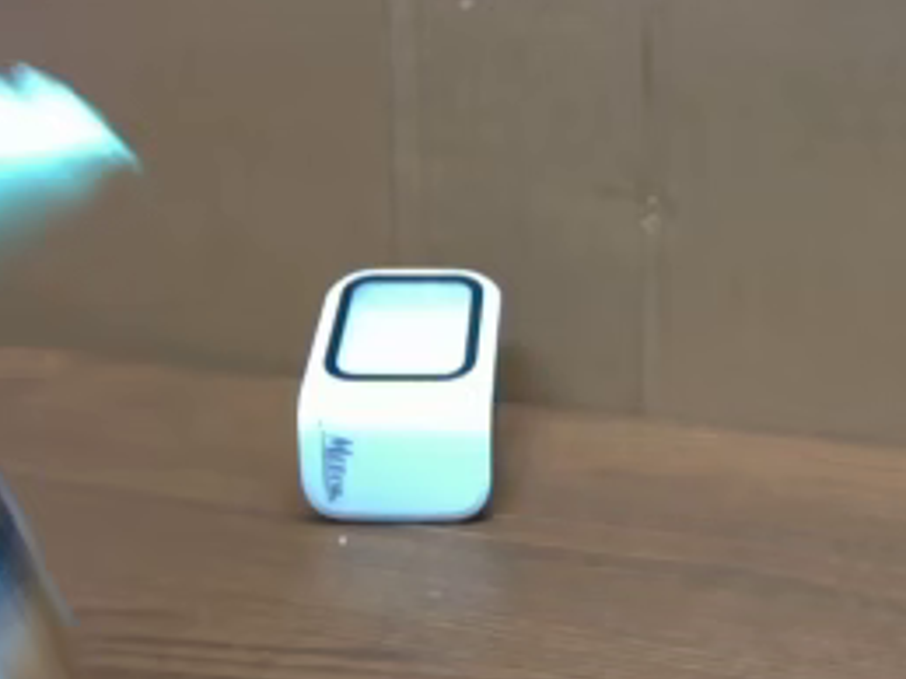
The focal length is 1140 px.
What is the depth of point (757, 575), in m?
0.495
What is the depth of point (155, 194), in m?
0.701
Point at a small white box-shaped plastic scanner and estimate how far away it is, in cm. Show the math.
Location: (400, 383)
Opposite edges: (302, 395), (491, 395)
Apparent size = 491 - 302 = 189 px
True size ~ 8.7 cm
Depth = focal length * true size / apparent size = 1140 * 8.7 / 189 = 52.5 cm
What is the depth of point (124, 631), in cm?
45.3
